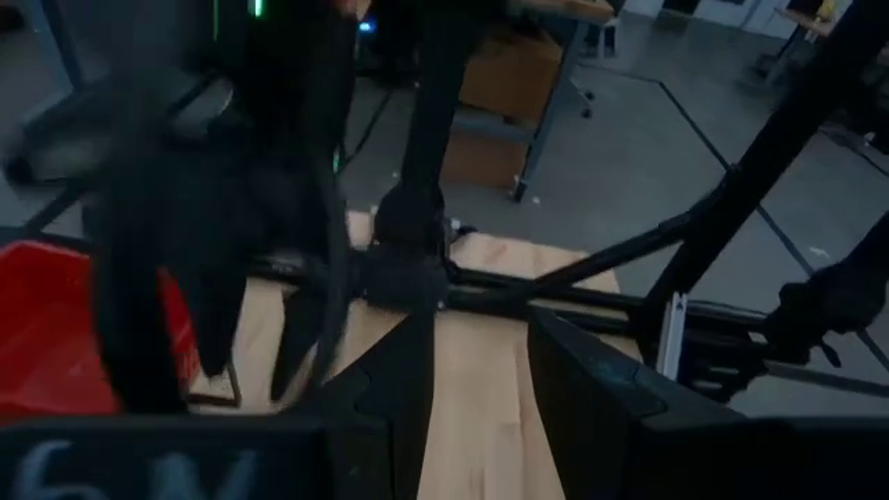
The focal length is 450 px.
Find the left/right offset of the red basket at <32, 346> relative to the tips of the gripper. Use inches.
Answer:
13.9 inches left
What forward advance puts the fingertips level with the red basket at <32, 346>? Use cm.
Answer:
22.1 centimetres
